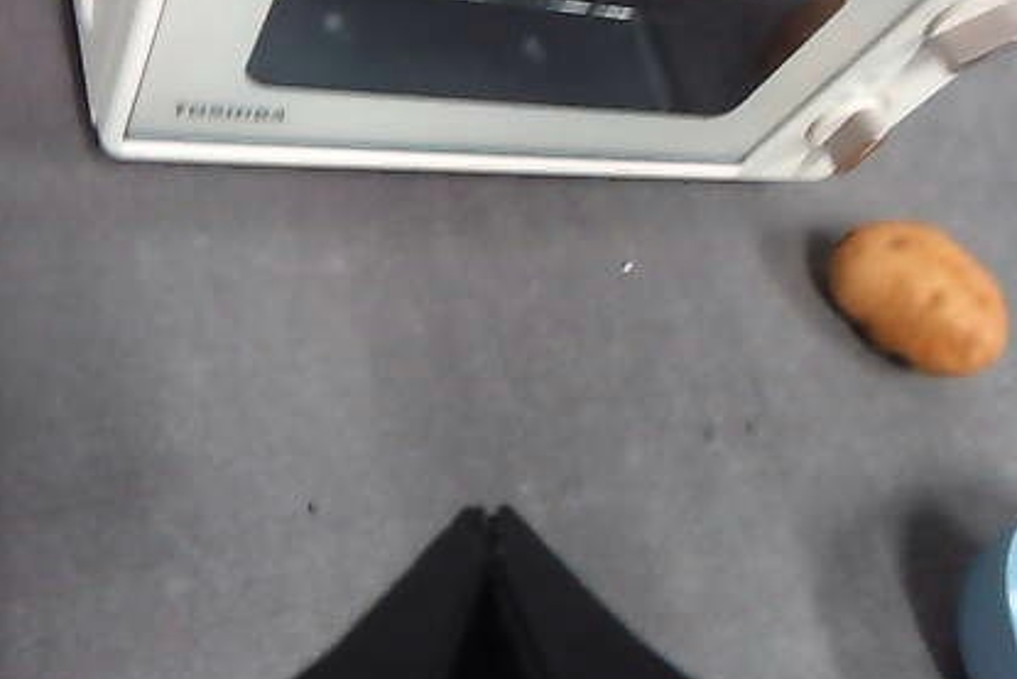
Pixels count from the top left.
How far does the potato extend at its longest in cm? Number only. 9.6
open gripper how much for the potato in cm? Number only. 6.6
